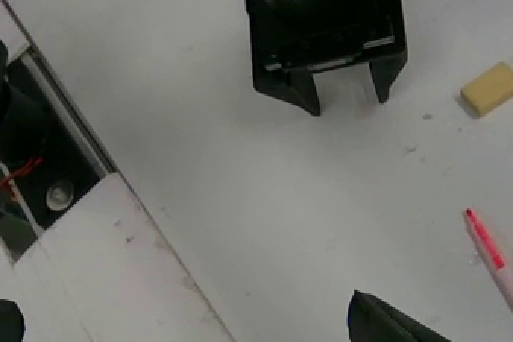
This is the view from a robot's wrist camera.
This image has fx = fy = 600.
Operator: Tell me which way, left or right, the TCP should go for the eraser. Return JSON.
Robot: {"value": "right"}
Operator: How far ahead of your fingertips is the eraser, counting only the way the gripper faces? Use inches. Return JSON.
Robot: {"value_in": 9.7}
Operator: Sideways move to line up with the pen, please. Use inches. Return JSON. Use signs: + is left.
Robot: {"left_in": -7.5}
